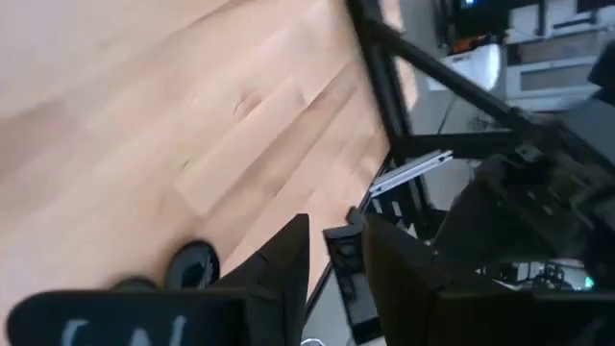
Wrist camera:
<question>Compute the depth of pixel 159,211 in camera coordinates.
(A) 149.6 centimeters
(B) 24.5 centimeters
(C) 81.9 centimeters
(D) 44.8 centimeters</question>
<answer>B</answer>
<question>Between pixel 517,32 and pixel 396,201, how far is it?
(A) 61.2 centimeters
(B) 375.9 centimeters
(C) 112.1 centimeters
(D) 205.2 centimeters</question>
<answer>B</answer>
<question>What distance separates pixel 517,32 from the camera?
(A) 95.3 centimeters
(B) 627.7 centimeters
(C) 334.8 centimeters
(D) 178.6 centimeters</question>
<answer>C</answer>
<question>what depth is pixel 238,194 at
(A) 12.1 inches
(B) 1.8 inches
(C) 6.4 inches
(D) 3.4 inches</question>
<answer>A</answer>
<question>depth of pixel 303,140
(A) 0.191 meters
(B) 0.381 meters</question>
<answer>B</answer>
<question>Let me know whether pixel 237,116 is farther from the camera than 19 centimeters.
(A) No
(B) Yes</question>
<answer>B</answer>
